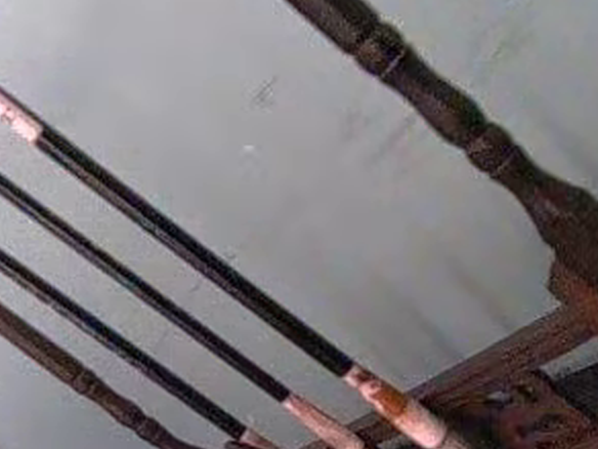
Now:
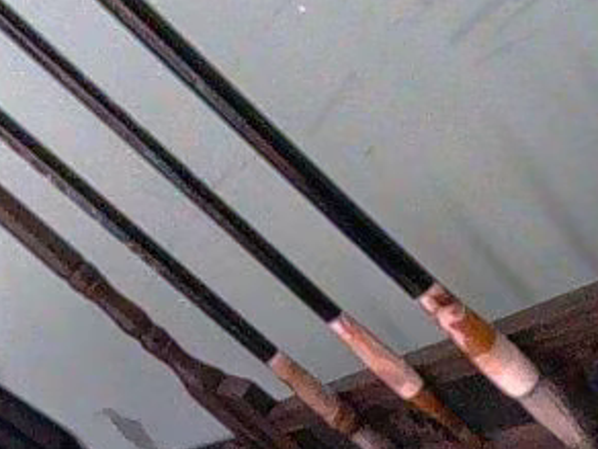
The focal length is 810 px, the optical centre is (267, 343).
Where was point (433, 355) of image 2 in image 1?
[367, 422]
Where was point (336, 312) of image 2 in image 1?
[287, 393]
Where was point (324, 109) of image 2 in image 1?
[276, 224]
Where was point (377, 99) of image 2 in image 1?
[318, 213]
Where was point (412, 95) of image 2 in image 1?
[345, 208]
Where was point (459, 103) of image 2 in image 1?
[383, 212]
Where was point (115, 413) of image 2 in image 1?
out of view
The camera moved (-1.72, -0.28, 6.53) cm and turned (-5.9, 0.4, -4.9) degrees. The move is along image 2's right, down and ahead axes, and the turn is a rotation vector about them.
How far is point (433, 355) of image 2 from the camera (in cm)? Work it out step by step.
In image 1: (367, 422)
Lens distortion: small
Corrected for the turn = (367, 422) rotated by (5.9, -0.4, 4.9) degrees = (357, 346)
Parallax in x = 357 - 433 = -76 px
Pixels from centre = 357 - 267 = 90 px
Depth = (focal length * move right - pixels from centre * move ahead) / parallax = (810 * (-1.72) - 90 * 6.53) / (-76) = (-1393.2 - 587.7) / (-76) = -1980.9 / (-76) = 26.1 cm
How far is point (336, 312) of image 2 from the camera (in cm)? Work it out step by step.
In image 1: (287, 393)
Lens distortion: small
Corrected for the turn = (287, 393) rotated by (5.9, -0.4, 4.9) degrees = (281, 311)
Parallax in x = 281 - 336 = -55 px
Pixels from centre = 281 - 267 = 14 px
Depth = (focal length * move right - pixels from centre * move ahead) / parallax = (810 * (-1.72) - 14 * 6.53) / (-55) = (-1393.2 - 91.42) / (-55) = -1484.62 / (-55) = 27.0 cm
